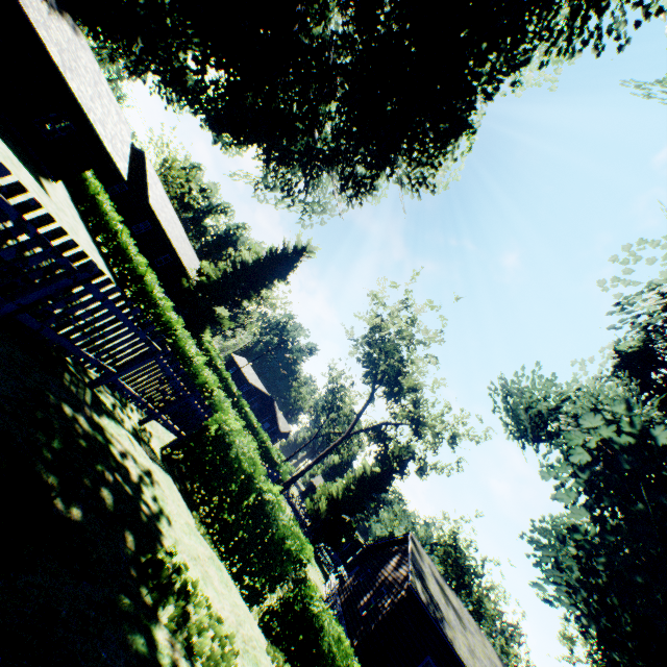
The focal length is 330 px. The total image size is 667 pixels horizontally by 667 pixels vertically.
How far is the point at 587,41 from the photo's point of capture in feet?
33.7

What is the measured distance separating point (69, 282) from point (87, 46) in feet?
84.8

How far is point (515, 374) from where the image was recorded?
17.9 metres

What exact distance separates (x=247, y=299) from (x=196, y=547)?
38470 mm

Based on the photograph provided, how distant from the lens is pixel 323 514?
3647 cm

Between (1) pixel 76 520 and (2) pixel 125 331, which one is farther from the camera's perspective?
(2) pixel 125 331

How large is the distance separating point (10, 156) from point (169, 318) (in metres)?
9.50

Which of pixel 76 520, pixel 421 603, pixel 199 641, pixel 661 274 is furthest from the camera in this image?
pixel 421 603

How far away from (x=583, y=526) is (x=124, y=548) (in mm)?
12120

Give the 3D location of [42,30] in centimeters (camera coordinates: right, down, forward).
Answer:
(-1327, -1379, 1519)

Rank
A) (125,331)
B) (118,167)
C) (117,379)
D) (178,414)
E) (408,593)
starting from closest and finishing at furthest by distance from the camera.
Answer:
(125,331)
(117,379)
(178,414)
(408,593)
(118,167)

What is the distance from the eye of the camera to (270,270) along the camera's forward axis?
41688 millimetres

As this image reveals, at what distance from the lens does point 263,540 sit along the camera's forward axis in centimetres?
907

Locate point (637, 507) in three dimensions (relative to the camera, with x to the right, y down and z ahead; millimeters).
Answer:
(7330, 4187, 8047)

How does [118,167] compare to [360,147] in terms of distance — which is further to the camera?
[118,167]

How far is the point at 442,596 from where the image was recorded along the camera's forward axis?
16484mm

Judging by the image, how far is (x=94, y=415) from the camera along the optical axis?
487 cm

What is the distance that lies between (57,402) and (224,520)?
6596 millimetres

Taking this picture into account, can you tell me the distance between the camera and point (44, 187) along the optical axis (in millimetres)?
16578

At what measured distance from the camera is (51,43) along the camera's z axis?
15758 mm

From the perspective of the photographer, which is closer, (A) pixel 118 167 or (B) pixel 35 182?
(B) pixel 35 182

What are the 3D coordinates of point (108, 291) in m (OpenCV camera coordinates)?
(-3.11, -0.58, 4.62)

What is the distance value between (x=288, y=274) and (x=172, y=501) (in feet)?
128
